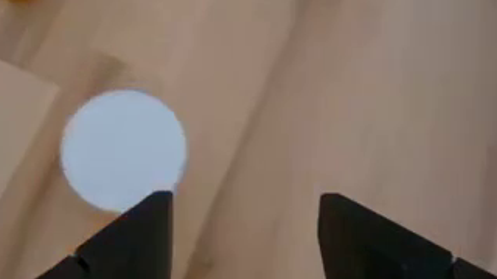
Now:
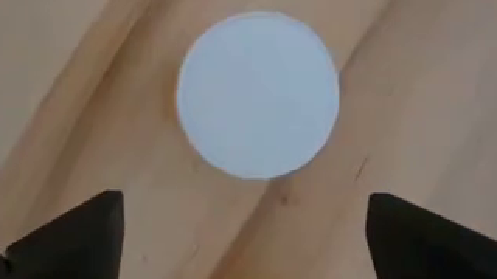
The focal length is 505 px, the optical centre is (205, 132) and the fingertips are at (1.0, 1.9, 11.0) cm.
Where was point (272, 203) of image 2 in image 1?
[198, 272]
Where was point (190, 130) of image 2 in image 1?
[85, 195]
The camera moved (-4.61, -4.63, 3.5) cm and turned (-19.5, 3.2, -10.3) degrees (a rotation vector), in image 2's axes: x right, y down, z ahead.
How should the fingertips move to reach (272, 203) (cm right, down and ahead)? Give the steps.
Match in image 1: (198, 272)
Lens distortion: small
Without the rotation = (198, 272) rotated by (19.5, -3.2, 10.3) degrees = (161, 92)
Disparity in x = 161 - 272 = -111 px
Pixels from centre = 161 - 205 = -44 px
Depth = (focal length * move right - pixels from centre * move ahead) / disparity = (505 * (-4.61) - (-44) * 3.5) / (-111) = (-2328.05 - (-154)) / (-111) = -2174.05 / (-111) = 19.6 cm
Right of the camera = (x - centre x) * depth / focal length = (272 - 205) * 19.6 / 505 = 2.6 cm
Down from the camera = (y - centre y) * depth / focal length = (203 - 132) * 19.6 / 505 = 2.8 cm
From the fingertips = (right, down, depth) - fingertips = (2.6, 2.8, 19.6) - (1.0, 1.9, 11.0) = (1.6, 0.9, 8.6) cm
Would closing now pinch that exact spot? no
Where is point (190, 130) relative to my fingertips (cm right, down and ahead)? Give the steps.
Match in image 1: (85, 195)
Lens distortion: small
Without the rotation = (85, 195) rotated by (19.5, -3.2, 10.3) degrees = (58, -5)
Disparity in y = -5 - 130 = -135 px
Pixels from centre = -5 - 132 = -137 px
Depth = (focal length * move down - pixels from centre * move ahead) / disparity = (505 * (-4.63) - (-137) * 3.5) / (-135) = (-2338.15 - (-479.5)) / (-135) = -1858.65 / (-135) = 13.8 cm
Right of the camera = (x - centre x) * depth / focal length = (190 - 205) * 13.8 / 505 = -0.4 cm
Down from the camera = (y - centre y) * depth / focal length = (130 - 132) * 13.8 / 505 = -0.1 cm
From the fingertips = (right, down, depth) - fingertips = (-0.4, -0.1, 13.8) - (1.0, 1.9, 11.0) = (-1.4, -2.0, 2.8) cm
Would closing now pinch that exact spot? no
